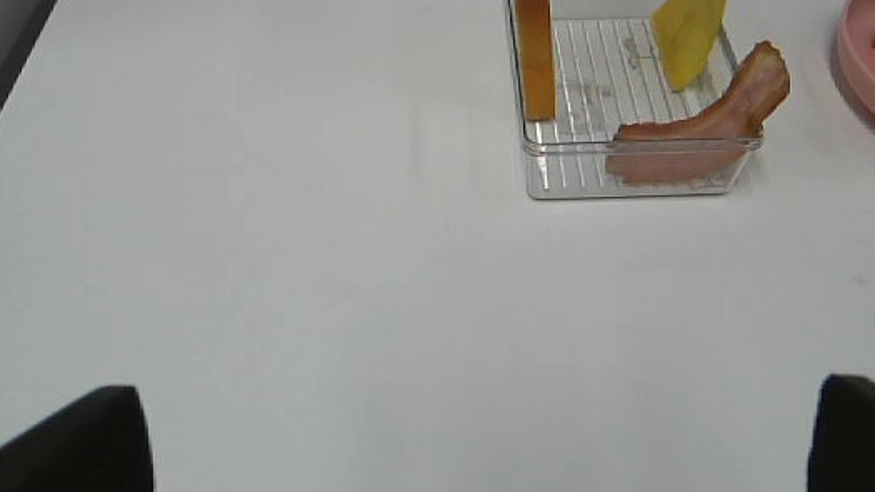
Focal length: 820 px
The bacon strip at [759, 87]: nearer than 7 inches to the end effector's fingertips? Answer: No.
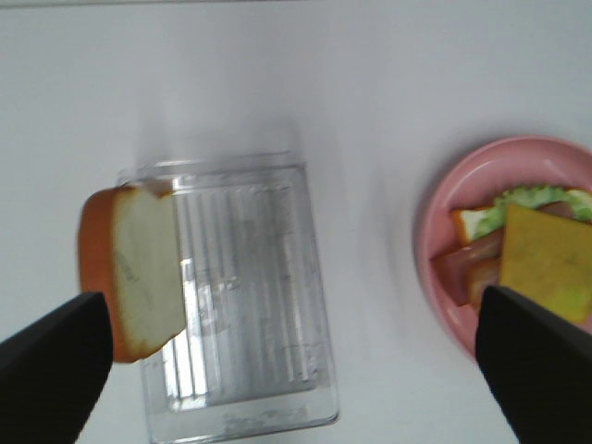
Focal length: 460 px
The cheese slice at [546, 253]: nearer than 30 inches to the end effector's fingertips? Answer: Yes.
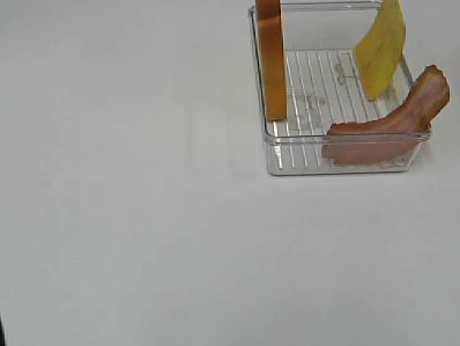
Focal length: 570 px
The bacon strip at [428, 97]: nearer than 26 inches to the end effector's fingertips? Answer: Yes.
